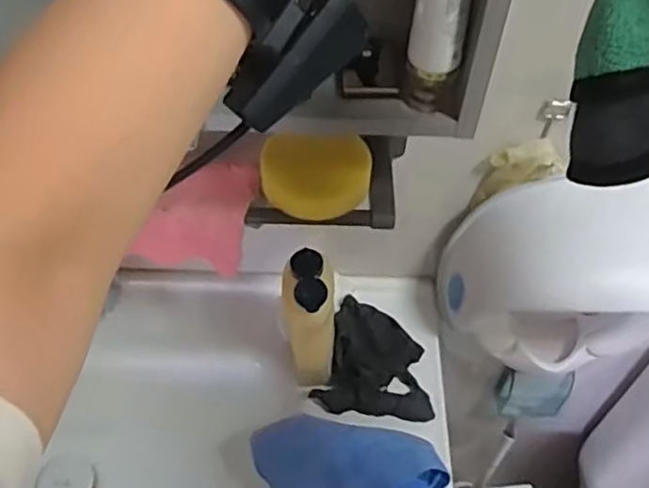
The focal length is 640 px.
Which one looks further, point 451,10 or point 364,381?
point 364,381

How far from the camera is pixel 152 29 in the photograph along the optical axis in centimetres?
21.0

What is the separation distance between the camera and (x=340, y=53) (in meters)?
0.284

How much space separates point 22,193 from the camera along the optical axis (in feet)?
0.643

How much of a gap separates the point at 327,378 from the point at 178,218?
283 mm

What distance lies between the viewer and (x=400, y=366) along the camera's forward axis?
77.3cm

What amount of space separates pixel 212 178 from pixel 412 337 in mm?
345

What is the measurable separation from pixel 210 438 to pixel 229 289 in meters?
0.203

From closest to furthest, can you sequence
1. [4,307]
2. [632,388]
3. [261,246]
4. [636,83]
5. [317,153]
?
[4,307] < [636,83] < [317,153] < [261,246] < [632,388]

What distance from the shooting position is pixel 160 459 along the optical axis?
846 mm

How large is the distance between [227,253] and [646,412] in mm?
818

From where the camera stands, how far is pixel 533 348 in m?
0.936

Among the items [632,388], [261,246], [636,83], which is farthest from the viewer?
[632,388]

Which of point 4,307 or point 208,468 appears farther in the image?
point 208,468

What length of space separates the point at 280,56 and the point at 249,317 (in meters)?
0.625

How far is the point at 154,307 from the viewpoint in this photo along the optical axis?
823mm

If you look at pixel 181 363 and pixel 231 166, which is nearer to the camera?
pixel 231 166

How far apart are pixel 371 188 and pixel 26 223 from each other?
424mm

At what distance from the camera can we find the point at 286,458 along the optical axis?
2.308 ft

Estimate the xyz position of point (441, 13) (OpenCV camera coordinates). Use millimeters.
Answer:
(78, -152, 425)

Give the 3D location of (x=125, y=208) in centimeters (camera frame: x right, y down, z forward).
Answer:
(-7.1, -1.3, 22.8)

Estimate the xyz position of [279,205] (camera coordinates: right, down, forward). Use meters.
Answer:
(-0.040, -0.034, 0.580)

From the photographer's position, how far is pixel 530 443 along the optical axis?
1.336m
